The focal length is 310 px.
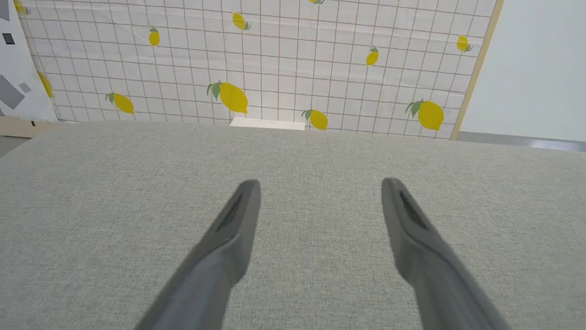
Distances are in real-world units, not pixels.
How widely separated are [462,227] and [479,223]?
0.77 inches

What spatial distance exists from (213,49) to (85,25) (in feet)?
1.12

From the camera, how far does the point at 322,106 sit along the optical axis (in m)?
0.91

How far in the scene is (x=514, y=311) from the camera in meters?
0.19

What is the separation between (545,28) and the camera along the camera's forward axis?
0.90 meters

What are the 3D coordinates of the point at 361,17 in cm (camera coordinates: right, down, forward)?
(17.2, -37.4, 77.1)

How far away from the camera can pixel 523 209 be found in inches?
11.15

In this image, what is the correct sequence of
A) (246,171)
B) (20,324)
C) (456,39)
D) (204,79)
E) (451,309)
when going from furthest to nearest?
(204,79), (456,39), (246,171), (20,324), (451,309)

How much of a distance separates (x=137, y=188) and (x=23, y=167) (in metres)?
0.15

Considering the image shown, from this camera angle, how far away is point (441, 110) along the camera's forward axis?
884 millimetres

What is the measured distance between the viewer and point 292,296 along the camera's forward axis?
0.20m

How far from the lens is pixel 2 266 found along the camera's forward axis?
0.715 ft

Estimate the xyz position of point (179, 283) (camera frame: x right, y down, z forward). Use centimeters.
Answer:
(-2.5, 2.6, 6.9)

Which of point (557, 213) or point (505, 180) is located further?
point (505, 180)

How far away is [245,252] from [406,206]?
4.9 cm

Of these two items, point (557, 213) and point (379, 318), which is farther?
point (557, 213)

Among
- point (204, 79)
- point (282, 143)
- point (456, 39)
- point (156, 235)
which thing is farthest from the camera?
point (204, 79)

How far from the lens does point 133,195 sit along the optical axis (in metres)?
0.28

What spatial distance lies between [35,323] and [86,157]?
20.6 centimetres

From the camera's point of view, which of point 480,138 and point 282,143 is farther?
point 480,138

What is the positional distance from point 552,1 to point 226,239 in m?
1.22

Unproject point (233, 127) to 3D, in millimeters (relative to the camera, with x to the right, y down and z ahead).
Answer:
(-81, -52, 427)

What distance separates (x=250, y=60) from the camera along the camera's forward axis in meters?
0.85
